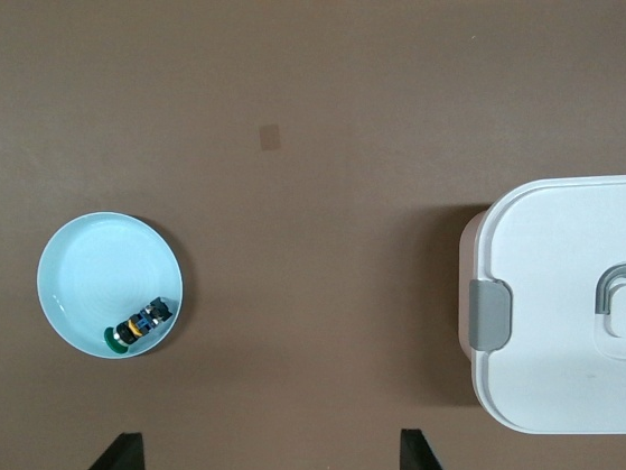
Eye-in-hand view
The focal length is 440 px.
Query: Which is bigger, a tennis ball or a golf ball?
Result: A tennis ball
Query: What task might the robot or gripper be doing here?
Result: Possibly moving a small toy
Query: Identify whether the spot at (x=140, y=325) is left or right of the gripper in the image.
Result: Left.
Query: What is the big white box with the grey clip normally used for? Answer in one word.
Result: Storage
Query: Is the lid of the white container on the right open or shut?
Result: Shut
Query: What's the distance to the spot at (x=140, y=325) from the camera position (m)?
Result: 0.525 m.
